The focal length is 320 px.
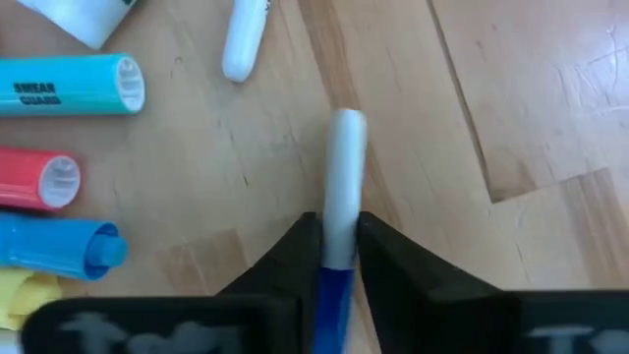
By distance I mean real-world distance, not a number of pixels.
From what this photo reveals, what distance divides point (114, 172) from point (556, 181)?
148 millimetres

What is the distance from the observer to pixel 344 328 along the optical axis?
101 millimetres

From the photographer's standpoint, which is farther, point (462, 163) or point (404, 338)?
point (462, 163)

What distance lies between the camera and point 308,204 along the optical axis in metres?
0.106

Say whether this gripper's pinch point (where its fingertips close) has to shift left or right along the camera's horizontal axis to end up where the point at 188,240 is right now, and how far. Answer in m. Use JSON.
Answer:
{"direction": "left", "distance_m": 0.052}

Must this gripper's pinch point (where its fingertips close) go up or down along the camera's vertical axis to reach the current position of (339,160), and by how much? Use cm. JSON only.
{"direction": "up", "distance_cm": 2.3}

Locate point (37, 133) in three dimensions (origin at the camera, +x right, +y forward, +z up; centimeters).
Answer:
(-9.0, 10.4, 1.4)

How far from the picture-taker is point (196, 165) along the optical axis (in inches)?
4.14

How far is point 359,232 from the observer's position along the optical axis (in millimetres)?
101

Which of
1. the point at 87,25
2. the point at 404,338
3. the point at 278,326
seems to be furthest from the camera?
the point at 87,25

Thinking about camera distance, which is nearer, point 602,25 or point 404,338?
point 404,338

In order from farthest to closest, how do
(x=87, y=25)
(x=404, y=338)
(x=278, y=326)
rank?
(x=87, y=25), (x=404, y=338), (x=278, y=326)

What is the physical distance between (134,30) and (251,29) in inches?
1.57

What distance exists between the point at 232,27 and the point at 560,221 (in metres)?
0.126

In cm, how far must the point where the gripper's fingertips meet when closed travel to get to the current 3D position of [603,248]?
8.9

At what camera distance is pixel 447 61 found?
107 millimetres

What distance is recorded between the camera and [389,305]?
78mm

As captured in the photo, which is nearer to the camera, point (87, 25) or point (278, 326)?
point (278, 326)

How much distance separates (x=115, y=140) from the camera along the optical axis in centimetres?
10.4

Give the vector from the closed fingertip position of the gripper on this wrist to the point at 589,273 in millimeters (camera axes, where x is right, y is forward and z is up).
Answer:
(84, 0, -15)

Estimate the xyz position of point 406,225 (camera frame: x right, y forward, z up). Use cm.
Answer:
(3.1, 10.7, -1.6)

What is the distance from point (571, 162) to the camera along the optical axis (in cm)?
10.9

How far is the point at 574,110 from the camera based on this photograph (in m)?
0.108

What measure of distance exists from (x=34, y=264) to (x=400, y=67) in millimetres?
124

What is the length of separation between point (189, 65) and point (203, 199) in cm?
4.4

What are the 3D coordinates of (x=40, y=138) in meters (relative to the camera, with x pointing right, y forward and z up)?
(-0.089, 0.104, 0.013)

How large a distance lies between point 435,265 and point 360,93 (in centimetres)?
6.0
